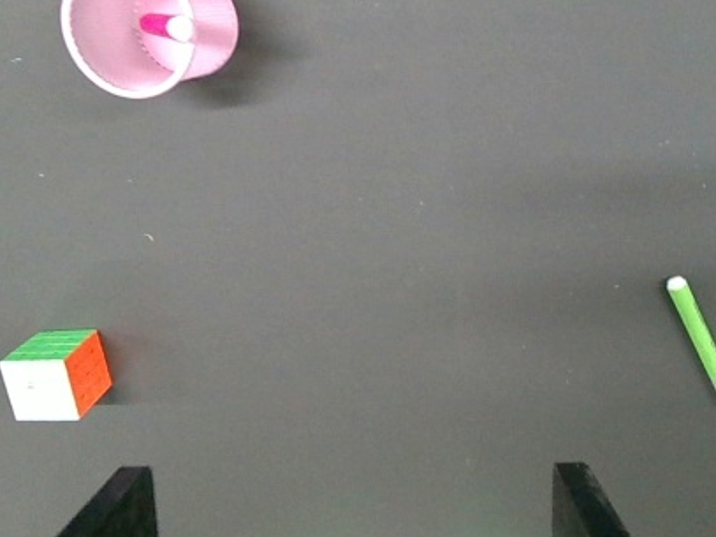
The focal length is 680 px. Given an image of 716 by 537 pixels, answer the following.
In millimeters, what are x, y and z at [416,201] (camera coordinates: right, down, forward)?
(48, -54, 550)

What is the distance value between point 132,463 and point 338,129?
1.315 feet

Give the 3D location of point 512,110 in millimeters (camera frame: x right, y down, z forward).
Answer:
(118, -121, 511)

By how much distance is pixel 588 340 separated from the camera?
1.869 feet

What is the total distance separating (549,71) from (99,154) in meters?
0.37

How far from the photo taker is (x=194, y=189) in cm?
57.7

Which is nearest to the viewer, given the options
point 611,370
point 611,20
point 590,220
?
point 611,20

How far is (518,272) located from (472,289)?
4.1cm

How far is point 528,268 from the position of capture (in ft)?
1.82

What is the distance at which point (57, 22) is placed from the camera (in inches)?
21.40

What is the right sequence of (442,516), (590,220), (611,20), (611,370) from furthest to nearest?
(442,516) → (611,370) → (590,220) → (611,20)

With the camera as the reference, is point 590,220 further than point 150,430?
No

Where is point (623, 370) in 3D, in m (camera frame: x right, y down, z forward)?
(0.228, 0.088, 0.574)

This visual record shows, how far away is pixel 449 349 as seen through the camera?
59.4cm

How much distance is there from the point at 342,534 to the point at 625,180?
43.7 cm

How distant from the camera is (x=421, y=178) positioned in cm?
54.2

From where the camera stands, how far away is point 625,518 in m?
0.63

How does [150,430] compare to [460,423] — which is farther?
[150,430]

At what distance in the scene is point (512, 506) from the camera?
0.64 m

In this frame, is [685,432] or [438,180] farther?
[685,432]

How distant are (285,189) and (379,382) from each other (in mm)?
193

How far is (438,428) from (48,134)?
16.68 inches

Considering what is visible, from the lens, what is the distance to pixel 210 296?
0.61 meters
